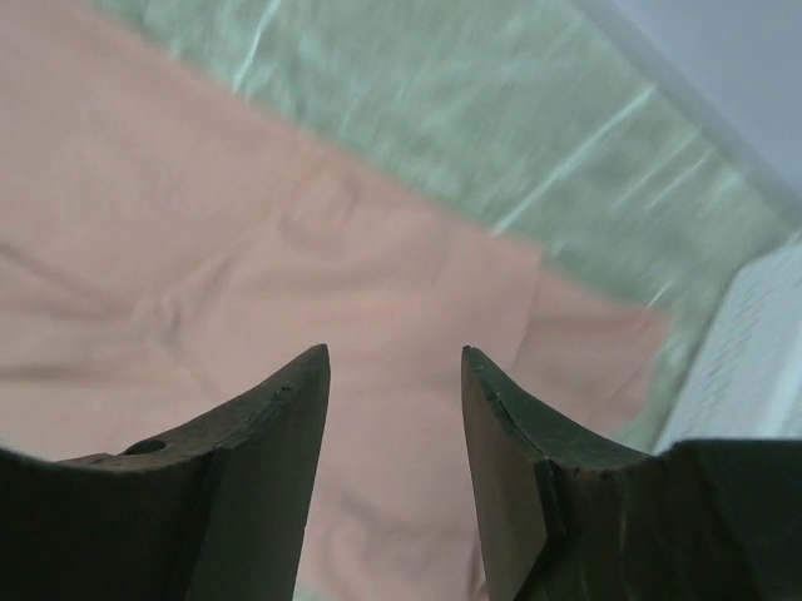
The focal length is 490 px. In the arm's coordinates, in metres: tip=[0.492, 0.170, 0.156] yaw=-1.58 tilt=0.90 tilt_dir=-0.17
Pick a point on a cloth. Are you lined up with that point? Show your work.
Cloth: at (191, 241)
Spot straight below the gripper: (353, 330)
Error right in the picture ≈ -0.090 m
Error up in the picture ≈ 0.050 m
Picture right, in the arm's axes = (cos(yaw), sin(yaw)) = (cos(-1.58), sin(-1.58)) = (-0.009, -1.000)
Picture up, in the arm's axes = (-sin(yaw), cos(yaw)) = (1.000, -0.009)
Move = error right * picture right + error up * picture up = -0.090 * (-0.009, -1.000) + 0.050 * (1.000, -0.009) = (0.051, 0.090) m
New position = tip + move = (0.492, 0.170) + (0.051, 0.090) = (0.543, 0.260) m
Length of the move = sqrt(0.051^2 + 0.090^2) = 0.103 m
Lined up (within 0.02 m)? 0.103 >= 0.02, so no
